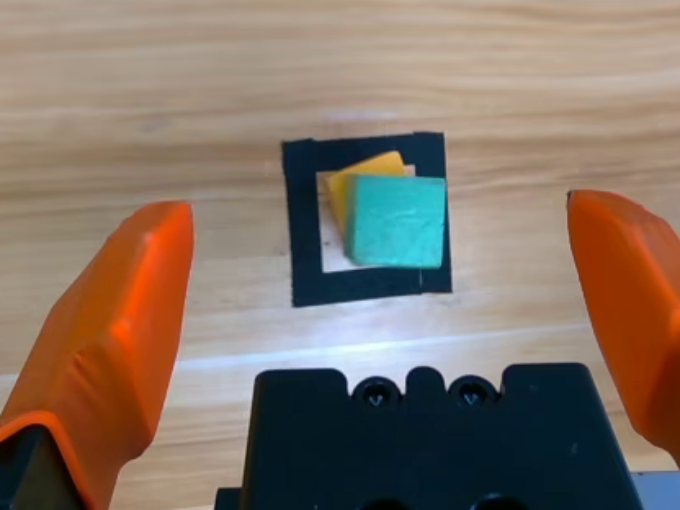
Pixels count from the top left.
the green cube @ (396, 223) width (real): 0.04 m
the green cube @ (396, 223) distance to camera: 0.29 m
